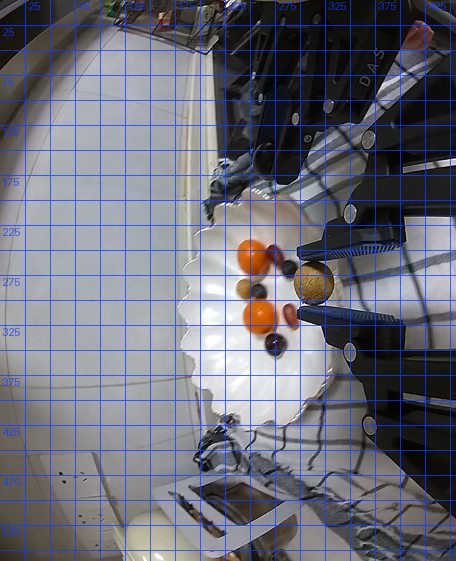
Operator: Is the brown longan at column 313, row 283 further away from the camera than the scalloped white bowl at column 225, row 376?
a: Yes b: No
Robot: b: No
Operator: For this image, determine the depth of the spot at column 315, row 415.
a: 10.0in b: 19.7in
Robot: a: 10.0in
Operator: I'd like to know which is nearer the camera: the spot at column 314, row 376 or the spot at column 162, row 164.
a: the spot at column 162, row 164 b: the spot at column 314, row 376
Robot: b: the spot at column 314, row 376
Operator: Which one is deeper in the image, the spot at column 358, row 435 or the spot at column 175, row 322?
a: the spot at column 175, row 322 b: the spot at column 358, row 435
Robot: a: the spot at column 175, row 322
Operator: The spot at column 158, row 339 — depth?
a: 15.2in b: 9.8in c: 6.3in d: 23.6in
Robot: a: 15.2in
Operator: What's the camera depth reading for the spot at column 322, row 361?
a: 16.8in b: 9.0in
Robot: b: 9.0in
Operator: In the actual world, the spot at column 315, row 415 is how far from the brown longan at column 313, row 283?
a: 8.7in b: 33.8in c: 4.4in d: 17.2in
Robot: a: 8.7in
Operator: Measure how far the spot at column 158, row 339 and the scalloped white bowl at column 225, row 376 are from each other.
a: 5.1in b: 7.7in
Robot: a: 5.1in
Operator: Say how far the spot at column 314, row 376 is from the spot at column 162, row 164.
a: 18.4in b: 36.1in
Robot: a: 18.4in
